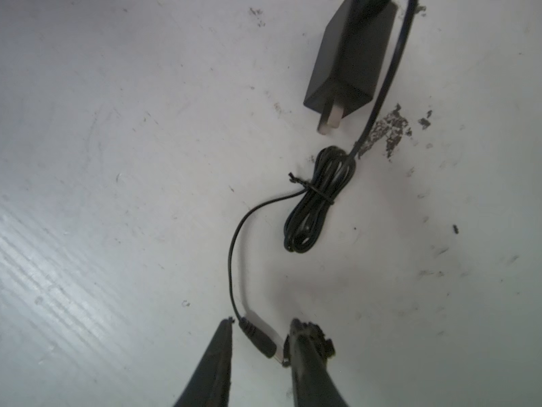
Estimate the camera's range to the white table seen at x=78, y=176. I'd say 10.7 cm.
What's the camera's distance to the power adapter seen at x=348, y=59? 11.1 cm from the camera.
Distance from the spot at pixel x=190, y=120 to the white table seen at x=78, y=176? Close to 6.1 cm.
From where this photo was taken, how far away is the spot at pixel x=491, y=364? Looks like 18.5 cm.
